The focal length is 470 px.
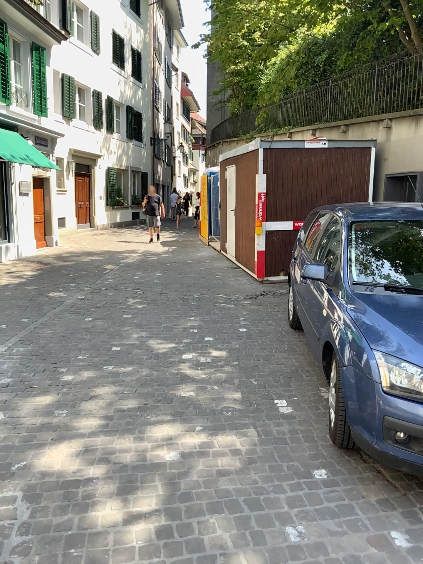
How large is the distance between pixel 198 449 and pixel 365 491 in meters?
0.98

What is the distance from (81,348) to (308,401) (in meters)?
2.47

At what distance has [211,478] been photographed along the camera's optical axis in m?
2.58

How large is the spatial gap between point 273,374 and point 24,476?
2175 mm

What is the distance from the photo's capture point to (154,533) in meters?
2.17

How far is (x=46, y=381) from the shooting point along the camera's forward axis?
399 cm

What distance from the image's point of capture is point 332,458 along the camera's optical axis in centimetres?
277

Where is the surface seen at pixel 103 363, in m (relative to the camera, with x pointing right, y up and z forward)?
(-1.02, -0.78, 4.41)

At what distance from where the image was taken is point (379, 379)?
2365 mm

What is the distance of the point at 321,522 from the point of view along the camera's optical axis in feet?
7.40

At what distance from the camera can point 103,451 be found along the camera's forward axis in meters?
2.85

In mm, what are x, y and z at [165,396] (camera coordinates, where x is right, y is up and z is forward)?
(-368, -906, 3658)

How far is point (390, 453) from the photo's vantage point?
2350mm

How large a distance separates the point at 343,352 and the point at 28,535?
179 centimetres

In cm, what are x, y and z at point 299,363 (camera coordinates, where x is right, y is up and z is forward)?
(81, -77, 436)

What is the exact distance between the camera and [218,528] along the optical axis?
220 centimetres

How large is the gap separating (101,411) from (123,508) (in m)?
1.13
